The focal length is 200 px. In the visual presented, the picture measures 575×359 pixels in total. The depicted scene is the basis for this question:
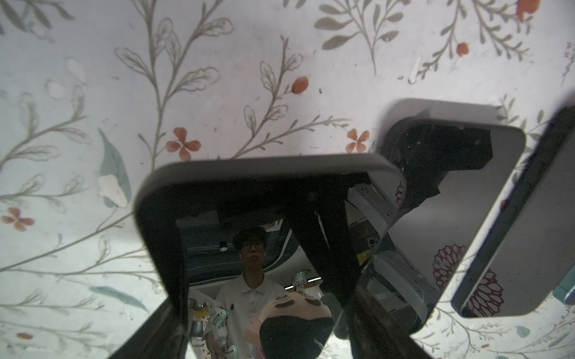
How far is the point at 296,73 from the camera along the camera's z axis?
8.6 cm

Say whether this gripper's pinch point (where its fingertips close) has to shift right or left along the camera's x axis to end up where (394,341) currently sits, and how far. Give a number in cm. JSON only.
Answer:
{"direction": "right", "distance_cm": 3.6}

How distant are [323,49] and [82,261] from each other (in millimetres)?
156

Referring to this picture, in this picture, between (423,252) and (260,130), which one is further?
(423,252)

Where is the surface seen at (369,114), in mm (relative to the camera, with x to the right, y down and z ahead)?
(47, -28, 96)

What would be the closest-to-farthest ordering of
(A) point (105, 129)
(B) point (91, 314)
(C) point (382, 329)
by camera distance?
1. (C) point (382, 329)
2. (A) point (105, 129)
3. (B) point (91, 314)

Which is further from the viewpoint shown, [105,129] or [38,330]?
[38,330]

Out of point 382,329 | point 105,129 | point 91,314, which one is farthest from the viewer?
point 91,314

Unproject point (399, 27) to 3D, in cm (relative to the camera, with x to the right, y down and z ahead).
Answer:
(5.5, -5.9, 8.4)

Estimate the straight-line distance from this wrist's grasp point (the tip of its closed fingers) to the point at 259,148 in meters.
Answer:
0.064

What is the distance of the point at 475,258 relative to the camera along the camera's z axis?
138 millimetres

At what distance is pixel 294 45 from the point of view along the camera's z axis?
82 mm

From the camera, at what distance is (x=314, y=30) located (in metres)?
0.081

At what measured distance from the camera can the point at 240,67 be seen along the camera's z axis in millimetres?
83

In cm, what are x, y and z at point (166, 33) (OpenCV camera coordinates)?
(-4.0, -5.2, 7.7)

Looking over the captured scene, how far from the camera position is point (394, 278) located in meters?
0.129

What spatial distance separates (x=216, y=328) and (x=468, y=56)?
0.153 metres

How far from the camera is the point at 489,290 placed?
0.144m

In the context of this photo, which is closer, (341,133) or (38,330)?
(341,133)

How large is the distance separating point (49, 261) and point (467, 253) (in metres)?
0.252

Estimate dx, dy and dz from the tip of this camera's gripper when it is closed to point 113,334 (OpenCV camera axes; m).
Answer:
(-0.099, 0.043, 0.034)

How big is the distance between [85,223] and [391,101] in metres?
0.159

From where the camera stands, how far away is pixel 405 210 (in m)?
0.110

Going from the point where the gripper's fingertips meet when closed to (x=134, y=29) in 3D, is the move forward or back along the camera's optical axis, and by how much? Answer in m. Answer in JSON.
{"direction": "back", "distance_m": 0.019}

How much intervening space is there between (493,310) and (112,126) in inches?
10.78

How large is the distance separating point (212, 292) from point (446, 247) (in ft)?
0.457

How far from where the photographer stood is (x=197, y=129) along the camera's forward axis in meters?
0.090
